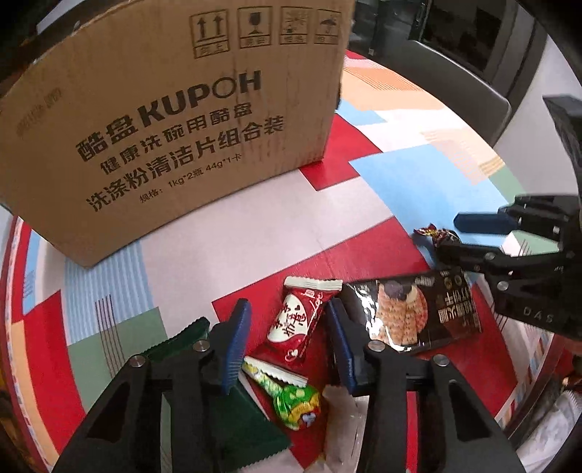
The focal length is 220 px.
(1) Could you estimate how far pixel (152, 255) is from the camera? Say it as you would aloud.
Solution: fourteen centimetres
(2) Could you estimate how far pixel (238, 215) is from the camera? Say it as you would aloud.
Solution: sixteen centimetres
(3) Could you estimate how far pixel (275, 114) is from the camera? Say it as you would aloud.
Solution: twelve centimetres
(4) Could you estimate how far pixel (295, 71) is from the camera? Say it as you would aloud.
Solution: ten centimetres
(5) Could you estimate how far pixel (274, 393) is from the camera? Say it as you would aloud.
Solution: ten centimetres
(6) Could you estimate how far pixel (200, 193) is from the camera? Say it as you would aloud.
Solution: fifteen centimetres
